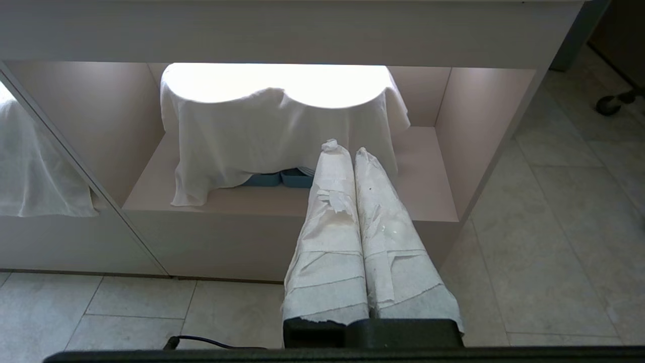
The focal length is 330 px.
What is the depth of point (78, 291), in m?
1.071
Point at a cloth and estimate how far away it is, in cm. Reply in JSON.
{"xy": [252, 115], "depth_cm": 68.8}
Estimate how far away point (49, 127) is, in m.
0.603
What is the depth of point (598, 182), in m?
1.361
